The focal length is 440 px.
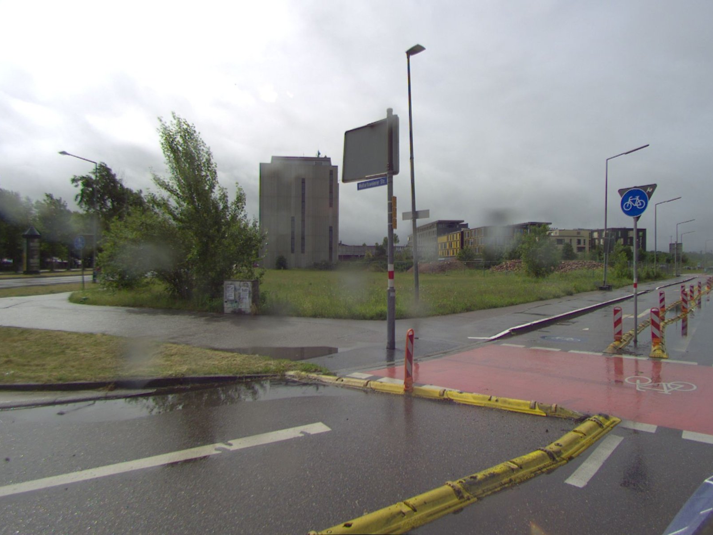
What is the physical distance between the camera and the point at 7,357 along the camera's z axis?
726 cm

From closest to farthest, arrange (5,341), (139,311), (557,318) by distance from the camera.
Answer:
(5,341) < (557,318) < (139,311)

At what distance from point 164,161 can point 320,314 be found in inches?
290

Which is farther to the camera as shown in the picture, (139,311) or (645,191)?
(139,311)

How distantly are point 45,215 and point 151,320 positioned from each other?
7723cm

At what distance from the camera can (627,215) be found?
940 cm

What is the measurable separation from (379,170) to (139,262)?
11221 mm

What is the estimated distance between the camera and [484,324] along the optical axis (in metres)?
11.4

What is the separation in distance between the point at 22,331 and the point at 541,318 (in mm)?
13122

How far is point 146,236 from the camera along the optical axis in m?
16.0

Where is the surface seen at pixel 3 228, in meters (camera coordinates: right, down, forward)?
(-47.41, -5.05, 60.30)

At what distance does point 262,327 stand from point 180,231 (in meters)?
6.97

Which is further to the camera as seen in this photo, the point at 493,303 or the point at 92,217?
the point at 92,217

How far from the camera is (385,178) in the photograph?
28.4ft

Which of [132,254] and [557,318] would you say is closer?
[557,318]

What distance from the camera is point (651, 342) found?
29.0 ft

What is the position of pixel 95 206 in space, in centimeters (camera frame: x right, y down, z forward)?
(-2261, -509, 3875)

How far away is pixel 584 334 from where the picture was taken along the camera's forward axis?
33.9 feet

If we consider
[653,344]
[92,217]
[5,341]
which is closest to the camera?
[653,344]

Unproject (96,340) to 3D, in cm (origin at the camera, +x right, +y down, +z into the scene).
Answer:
(-529, 144, 914)

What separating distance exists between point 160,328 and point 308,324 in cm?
360

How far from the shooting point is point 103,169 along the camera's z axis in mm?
39997

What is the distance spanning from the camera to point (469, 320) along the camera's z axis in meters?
12.0
